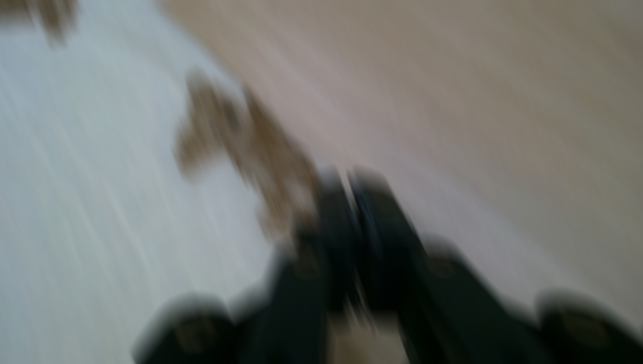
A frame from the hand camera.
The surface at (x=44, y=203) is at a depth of 0.133 m.
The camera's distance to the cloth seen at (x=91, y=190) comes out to 0.134 m.
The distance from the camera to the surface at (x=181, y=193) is 0.130 m.
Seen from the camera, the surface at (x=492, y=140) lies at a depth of 0.130 m.
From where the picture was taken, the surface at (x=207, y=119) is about 0.144 m away.
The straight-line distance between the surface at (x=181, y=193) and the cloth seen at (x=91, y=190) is 0.038 m.
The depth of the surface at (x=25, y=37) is 0.172 m.
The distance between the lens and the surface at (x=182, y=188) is 0.131 m.
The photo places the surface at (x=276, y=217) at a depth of 0.123 m.
